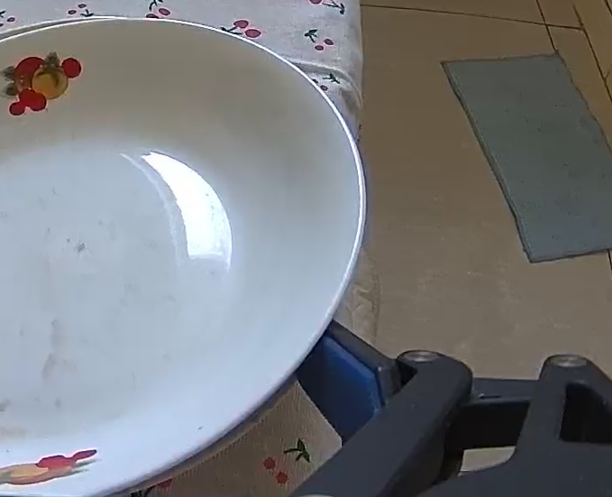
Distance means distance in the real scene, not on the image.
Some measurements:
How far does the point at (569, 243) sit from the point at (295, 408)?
About 80.2 cm.
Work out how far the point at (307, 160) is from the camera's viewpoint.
About 17.2 cm.
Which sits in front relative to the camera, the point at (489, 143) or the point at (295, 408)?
The point at (295, 408).
